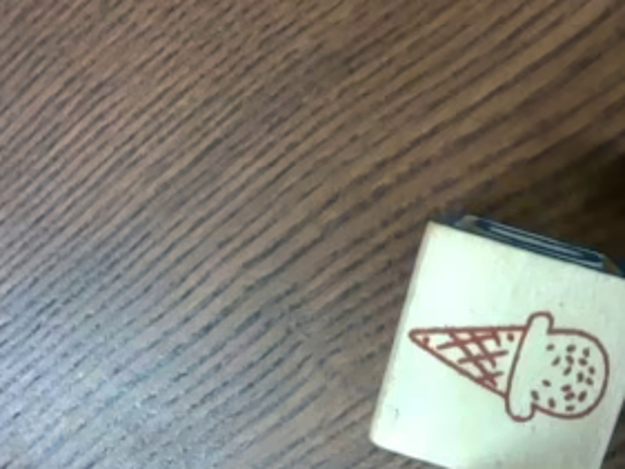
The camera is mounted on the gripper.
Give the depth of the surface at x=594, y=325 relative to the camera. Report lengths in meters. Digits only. 0.082
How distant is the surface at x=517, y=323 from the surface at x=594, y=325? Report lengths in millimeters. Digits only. 9
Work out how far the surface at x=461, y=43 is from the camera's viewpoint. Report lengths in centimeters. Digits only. 11.3
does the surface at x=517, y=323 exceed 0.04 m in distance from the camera yes
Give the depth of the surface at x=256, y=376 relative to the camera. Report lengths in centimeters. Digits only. 12.9
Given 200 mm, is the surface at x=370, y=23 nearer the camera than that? yes
